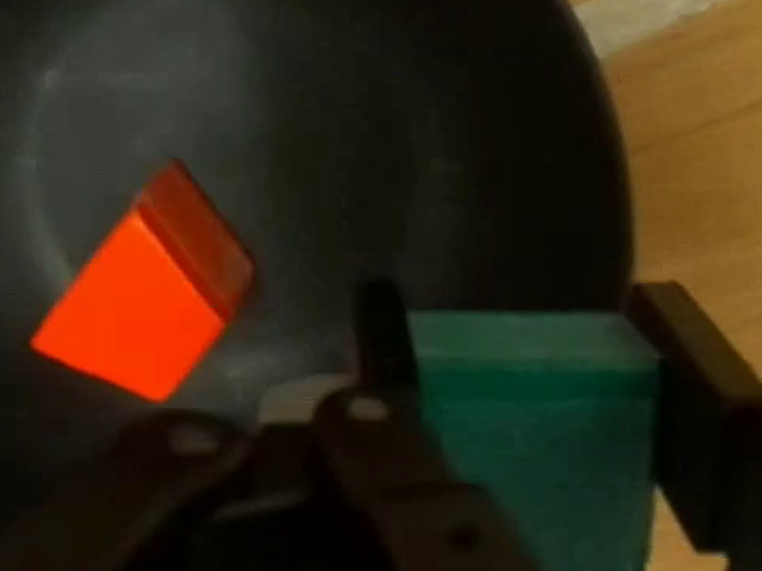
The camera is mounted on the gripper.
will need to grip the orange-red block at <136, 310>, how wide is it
Maybe 1.3 inches.
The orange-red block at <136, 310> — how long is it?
I make the orange-red block at <136, 310> about 1.8 inches.
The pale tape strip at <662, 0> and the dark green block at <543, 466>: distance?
Approximately 5.3 inches.
